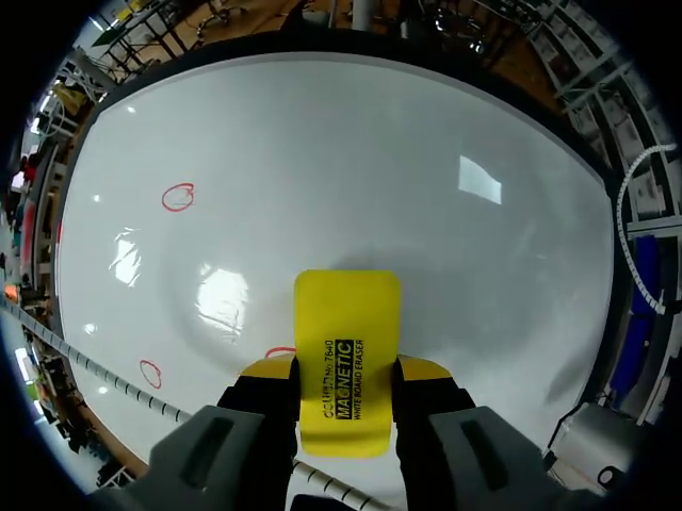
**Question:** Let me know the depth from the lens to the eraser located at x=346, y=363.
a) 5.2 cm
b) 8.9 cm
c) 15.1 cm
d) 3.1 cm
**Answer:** b

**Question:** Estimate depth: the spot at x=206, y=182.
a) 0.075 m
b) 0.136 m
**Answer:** b

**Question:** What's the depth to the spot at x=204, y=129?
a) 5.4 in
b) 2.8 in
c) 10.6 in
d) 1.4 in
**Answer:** a

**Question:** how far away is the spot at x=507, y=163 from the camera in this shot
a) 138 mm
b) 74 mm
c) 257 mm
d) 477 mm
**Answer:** a

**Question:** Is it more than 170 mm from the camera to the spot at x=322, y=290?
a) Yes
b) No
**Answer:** b

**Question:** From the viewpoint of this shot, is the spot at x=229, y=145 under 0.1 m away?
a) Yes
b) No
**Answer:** b

